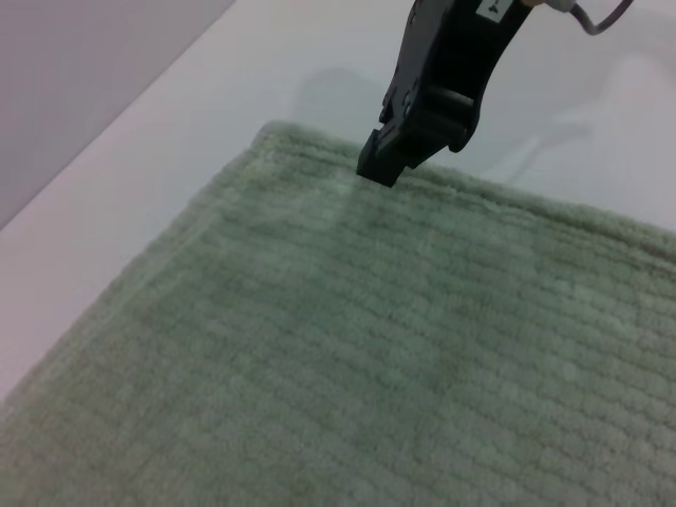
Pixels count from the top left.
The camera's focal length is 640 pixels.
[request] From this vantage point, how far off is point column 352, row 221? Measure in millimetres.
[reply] Point column 352, row 221 appears at a camera distance of 322 millimetres.
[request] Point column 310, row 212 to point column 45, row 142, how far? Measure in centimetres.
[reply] The direct distance between point column 310, row 212 and point column 45, row 142 works out to 17.4 centimetres.
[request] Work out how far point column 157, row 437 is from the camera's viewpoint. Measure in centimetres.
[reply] Point column 157, row 437 has a depth from the camera of 27.0 centimetres.
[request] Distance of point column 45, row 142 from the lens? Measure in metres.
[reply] Looking through the camera, point column 45, row 142 is about 0.387 metres away.
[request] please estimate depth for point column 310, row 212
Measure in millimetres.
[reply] The camera sees point column 310, row 212 at a depth of 331 millimetres.
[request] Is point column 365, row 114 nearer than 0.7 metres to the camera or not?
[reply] yes
